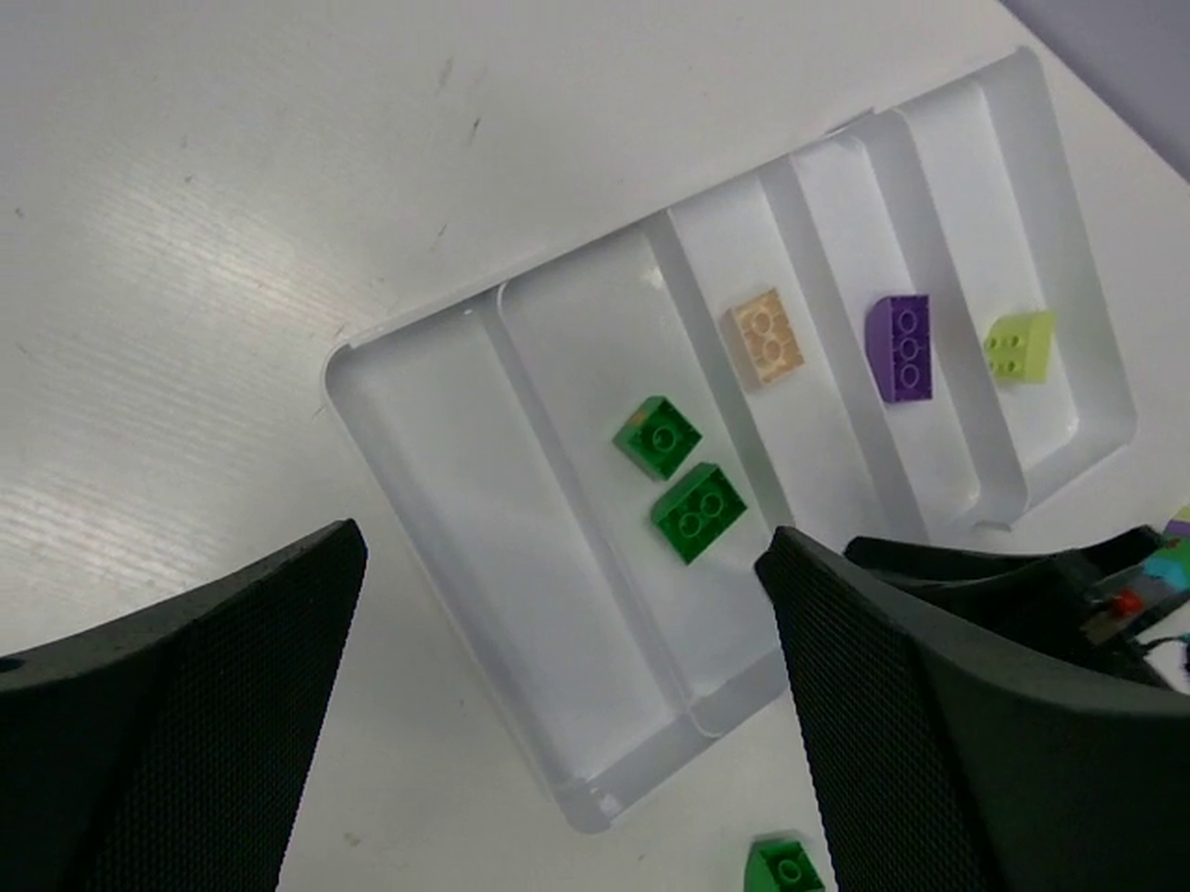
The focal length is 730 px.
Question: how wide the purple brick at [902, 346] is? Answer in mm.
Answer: 39

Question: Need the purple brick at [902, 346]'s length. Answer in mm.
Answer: 63

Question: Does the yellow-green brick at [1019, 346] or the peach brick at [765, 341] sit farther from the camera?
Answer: yellow-green brick

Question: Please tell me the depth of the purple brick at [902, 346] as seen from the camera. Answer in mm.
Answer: 442

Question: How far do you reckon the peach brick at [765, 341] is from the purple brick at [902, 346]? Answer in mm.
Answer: 105

